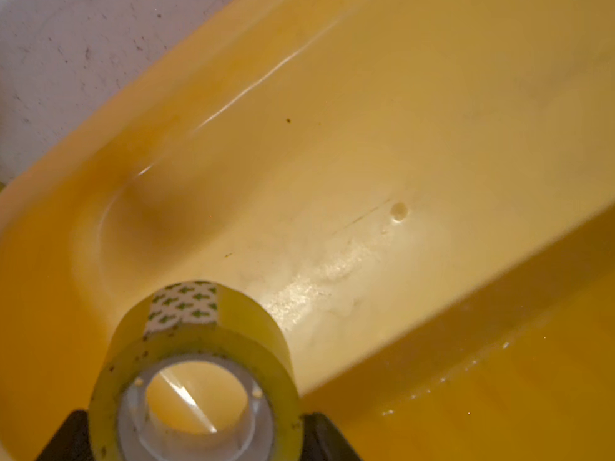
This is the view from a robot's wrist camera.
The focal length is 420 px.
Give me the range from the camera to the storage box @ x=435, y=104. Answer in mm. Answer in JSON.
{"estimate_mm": 153}
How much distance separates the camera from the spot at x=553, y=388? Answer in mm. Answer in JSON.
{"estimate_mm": 180}
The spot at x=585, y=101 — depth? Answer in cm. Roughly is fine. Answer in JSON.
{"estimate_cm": 17}
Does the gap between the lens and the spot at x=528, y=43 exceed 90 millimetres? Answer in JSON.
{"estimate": true}
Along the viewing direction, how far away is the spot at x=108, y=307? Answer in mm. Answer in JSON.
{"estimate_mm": 143}
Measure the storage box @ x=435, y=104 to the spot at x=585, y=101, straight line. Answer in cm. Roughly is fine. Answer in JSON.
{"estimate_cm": 5}
